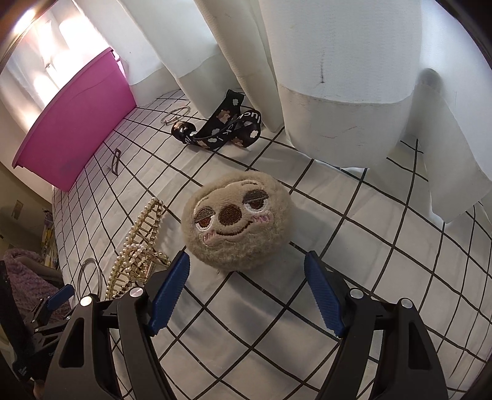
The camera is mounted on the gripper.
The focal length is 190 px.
I'm curious how wide the fuzzy beige sloth-face plush seen at (x=237, y=222) is. Answer in mm.
Answer: 70 mm
